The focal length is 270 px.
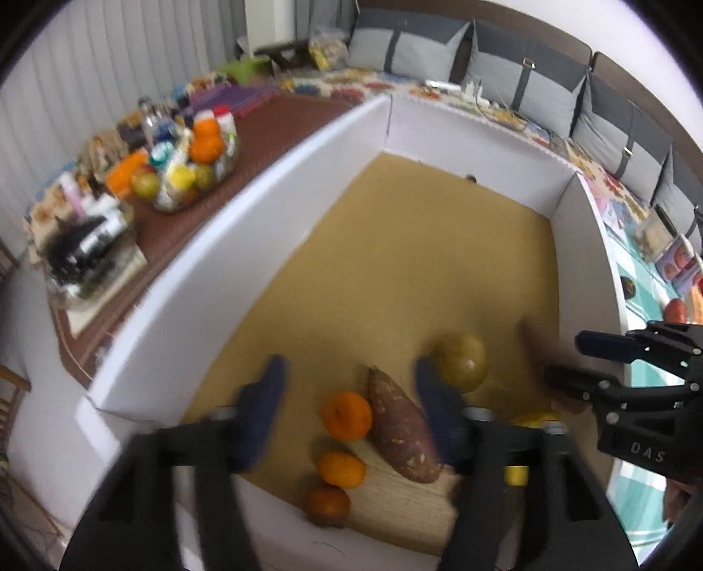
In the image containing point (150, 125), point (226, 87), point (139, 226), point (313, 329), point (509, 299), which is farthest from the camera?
point (226, 87)

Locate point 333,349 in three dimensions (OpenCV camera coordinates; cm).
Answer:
(-1.2, 4.8, 21.8)

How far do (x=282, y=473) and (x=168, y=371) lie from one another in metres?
0.110

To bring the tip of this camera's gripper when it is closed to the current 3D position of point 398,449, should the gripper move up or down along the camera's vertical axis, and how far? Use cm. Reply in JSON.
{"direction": "down", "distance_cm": 6.5}

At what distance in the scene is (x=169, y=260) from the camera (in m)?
0.383

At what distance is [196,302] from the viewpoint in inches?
6.28

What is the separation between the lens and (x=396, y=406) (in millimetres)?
163

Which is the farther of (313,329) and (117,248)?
(117,248)

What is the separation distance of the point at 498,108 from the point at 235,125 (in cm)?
102.8

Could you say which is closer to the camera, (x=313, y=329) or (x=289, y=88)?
(x=313, y=329)

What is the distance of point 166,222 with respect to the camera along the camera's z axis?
1.348ft

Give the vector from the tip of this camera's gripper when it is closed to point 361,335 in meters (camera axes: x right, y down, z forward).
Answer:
(0.011, 0.003, 0.094)

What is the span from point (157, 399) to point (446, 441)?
180 mm

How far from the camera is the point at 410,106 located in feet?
1.026

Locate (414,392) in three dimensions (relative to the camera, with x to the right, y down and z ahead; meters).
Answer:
(0.052, 0.080, 0.199)

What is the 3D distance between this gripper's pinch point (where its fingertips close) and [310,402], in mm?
86

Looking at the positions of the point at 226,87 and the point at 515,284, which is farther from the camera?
the point at 226,87

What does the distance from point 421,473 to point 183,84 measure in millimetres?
1306

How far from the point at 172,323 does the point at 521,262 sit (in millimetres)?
348

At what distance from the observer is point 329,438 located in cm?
17.9

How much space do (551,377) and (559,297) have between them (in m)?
0.176

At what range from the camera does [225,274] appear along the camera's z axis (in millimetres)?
179

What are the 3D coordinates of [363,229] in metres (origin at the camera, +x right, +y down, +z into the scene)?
(0.016, -0.066, 0.290)

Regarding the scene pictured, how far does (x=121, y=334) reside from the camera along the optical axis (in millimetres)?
116

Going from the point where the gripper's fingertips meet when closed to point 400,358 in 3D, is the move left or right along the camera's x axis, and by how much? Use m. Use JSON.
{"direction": "right", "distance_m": 0.043}

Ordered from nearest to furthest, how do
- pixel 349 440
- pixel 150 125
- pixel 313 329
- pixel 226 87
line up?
pixel 349 440 < pixel 313 329 < pixel 150 125 < pixel 226 87

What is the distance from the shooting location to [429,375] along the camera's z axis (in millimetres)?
99
